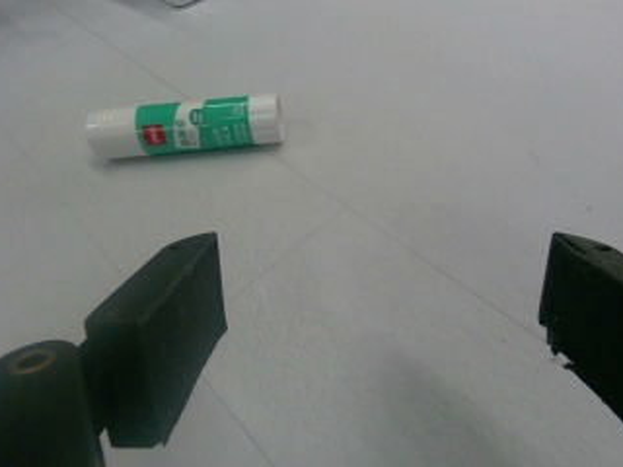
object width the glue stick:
1.0 inches.
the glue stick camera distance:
8.2 inches.
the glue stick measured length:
3.8 inches.
